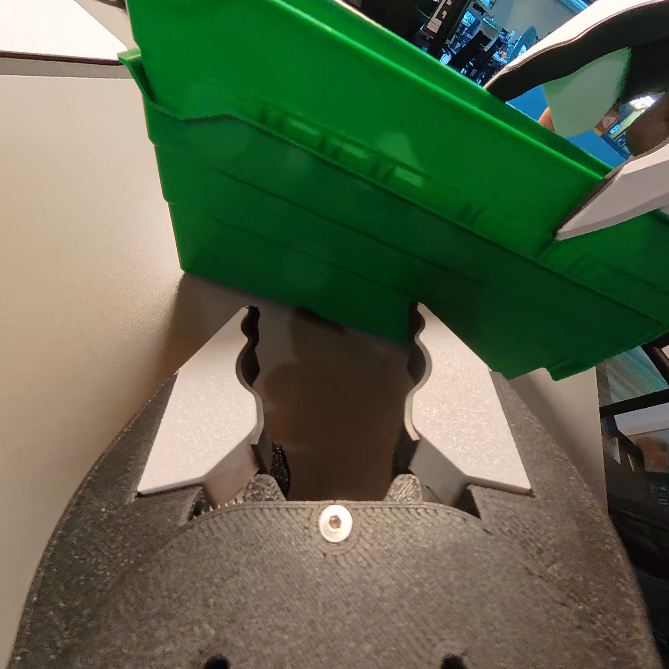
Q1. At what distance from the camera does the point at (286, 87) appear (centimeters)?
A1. Looks like 9.6 centimeters.

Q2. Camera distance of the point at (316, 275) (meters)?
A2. The camera is 0.168 meters from the point at (316, 275).

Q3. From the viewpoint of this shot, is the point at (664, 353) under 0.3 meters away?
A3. Nope

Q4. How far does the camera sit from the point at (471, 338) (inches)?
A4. The depth is 7.6 inches.

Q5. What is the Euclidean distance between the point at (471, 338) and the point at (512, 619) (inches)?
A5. About 6.8 inches, straight-line.

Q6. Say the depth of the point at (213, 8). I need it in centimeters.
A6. Looks like 8.2 centimeters.

